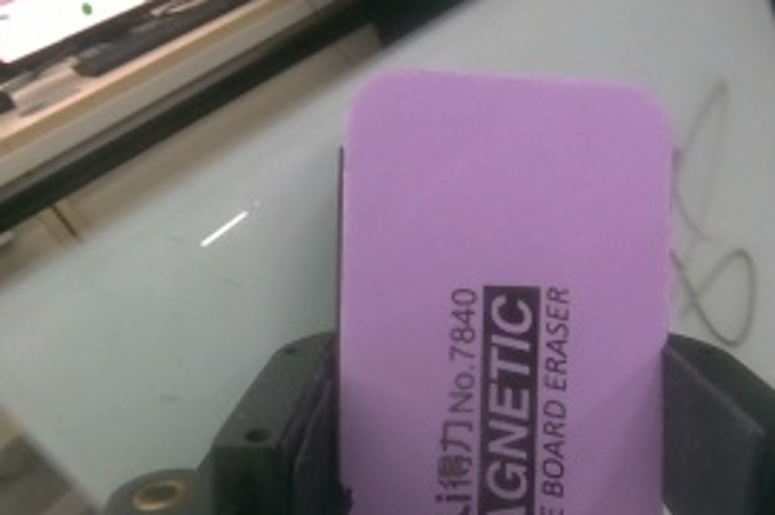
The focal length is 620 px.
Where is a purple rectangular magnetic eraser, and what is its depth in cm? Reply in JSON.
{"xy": [507, 170], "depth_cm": 8.6}
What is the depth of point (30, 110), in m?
1.286
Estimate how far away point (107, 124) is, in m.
1.298
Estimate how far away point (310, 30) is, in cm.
126.6
